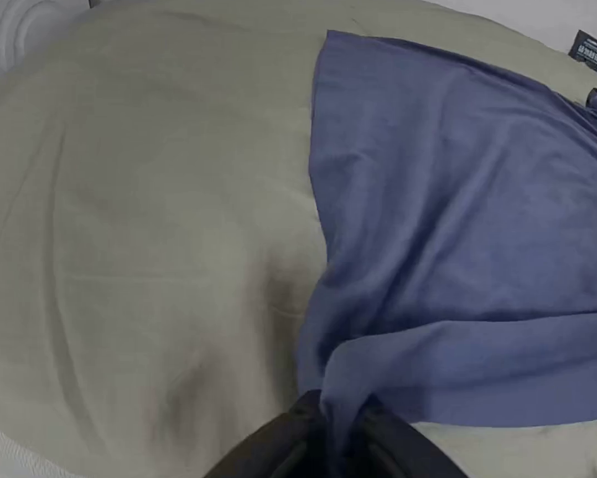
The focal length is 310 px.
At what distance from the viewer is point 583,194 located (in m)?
0.199

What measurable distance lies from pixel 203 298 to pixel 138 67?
0.342 metres

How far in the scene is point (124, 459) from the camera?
110mm

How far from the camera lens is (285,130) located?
24.0cm

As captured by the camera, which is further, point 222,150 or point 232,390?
point 222,150

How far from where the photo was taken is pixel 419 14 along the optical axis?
572mm

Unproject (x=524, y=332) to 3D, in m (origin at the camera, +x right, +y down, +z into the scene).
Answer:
(0.123, 0.050, 0.136)

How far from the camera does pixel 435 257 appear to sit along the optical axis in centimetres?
17.0

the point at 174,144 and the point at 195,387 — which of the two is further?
the point at 174,144

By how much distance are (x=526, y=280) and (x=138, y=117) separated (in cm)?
33.8

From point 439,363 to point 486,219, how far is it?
10.9cm

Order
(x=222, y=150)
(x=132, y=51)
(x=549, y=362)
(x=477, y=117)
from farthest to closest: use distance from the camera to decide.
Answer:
(x=132, y=51) > (x=477, y=117) > (x=222, y=150) > (x=549, y=362)

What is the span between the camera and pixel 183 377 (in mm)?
135

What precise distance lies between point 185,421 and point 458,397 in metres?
0.132

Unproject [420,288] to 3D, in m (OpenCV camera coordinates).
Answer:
(0.066, 0.027, 0.160)

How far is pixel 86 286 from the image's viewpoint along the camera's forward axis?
0.163 metres

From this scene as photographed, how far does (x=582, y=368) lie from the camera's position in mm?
123

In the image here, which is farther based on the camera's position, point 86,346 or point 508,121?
point 508,121

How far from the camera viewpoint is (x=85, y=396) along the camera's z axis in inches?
4.96

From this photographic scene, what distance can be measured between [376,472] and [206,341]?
10.3cm

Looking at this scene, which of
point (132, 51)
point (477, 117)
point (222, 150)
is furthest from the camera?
point (132, 51)

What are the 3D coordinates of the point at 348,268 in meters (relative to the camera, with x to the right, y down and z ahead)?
(0.027, 0.016, 0.165)

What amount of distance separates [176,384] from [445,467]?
122mm
